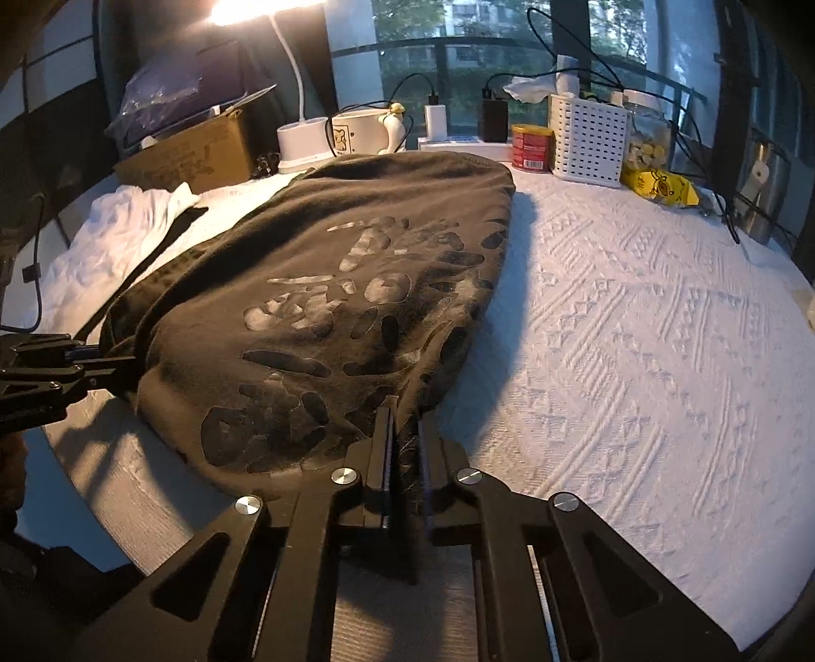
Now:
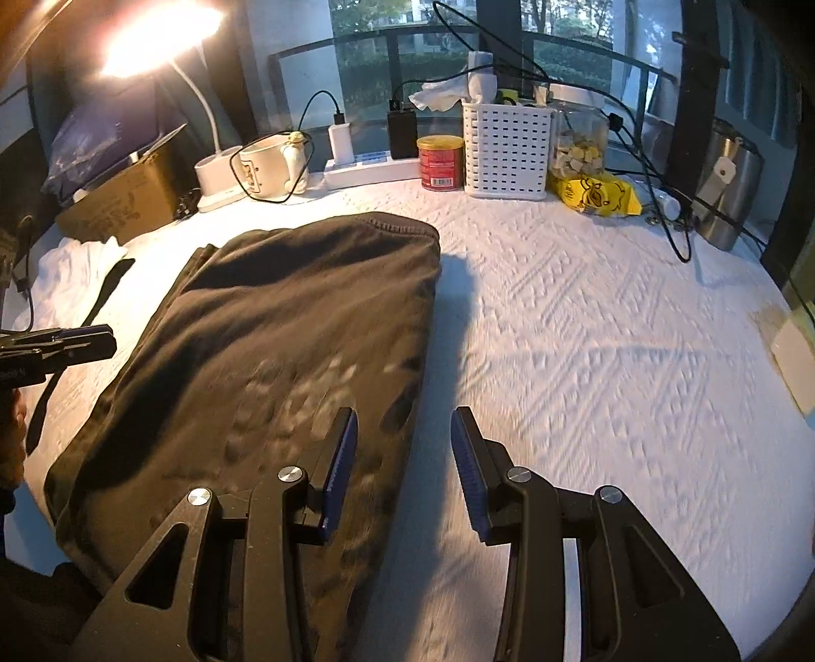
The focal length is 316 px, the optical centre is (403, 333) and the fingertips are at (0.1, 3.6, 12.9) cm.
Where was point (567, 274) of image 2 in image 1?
[655, 238]
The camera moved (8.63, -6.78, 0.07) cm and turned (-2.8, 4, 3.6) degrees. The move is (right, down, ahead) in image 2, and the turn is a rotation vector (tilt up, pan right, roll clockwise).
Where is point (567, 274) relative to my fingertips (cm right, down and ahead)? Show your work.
Match in image 1: (655, 238)
Lens distortion: too large to triangulate
Depth by eye ≈ 23.2 cm
Right of the camera ≈ 13.5 cm
Down from the camera ≈ -4.9 cm
From the fingertips = (right, down, depth) - fingertips = (13.5, -4.9, 23.2) - (0.1, 3.6, 12.9) = (13.4, -8.5, 10.3) cm
Is that point where the fingertips would close? no
